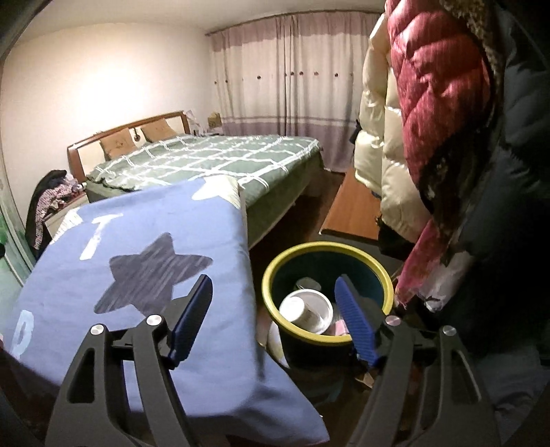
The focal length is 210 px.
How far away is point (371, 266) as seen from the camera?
37.9 cm

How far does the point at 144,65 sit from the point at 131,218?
293.9 centimetres

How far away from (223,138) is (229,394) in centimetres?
269.4

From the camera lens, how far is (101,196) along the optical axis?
136.1 cm

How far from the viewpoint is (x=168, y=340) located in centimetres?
6.2

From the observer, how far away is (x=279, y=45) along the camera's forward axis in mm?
2250

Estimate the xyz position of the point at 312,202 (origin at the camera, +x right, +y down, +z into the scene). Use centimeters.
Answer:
(43.6, -24.4, 226.7)

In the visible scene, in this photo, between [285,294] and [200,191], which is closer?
[285,294]

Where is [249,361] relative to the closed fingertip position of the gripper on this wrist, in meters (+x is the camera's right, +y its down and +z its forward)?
(-0.027, 0.111, 0.065)

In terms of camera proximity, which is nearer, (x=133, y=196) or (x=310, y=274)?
(x=310, y=274)

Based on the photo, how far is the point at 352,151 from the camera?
8.526 feet

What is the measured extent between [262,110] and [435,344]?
3374 millimetres

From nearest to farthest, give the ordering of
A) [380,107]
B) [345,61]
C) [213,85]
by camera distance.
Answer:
[380,107] < [345,61] < [213,85]

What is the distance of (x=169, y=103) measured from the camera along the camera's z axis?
249.6cm

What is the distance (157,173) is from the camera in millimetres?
1418

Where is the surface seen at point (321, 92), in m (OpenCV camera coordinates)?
(0.670, -1.817, 2.426)

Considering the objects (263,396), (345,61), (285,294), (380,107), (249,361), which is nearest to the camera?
(263,396)

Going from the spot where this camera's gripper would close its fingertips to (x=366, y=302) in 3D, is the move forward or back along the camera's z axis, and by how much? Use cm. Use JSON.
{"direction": "back", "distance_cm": 4.3}

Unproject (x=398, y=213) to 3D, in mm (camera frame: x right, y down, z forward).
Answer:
(203, -19, 299)

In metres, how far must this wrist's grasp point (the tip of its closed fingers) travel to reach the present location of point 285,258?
0.283

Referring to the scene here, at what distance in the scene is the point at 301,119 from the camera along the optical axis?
2733 mm

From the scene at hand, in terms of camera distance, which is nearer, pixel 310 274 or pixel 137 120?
pixel 310 274

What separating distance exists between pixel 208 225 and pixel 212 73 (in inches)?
145.97

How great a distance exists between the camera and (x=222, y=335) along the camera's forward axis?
8.68 inches

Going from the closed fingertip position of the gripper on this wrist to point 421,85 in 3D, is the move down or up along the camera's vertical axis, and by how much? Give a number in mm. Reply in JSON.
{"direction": "up", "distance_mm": 201}

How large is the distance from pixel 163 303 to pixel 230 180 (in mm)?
418

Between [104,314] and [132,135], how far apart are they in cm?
272.6
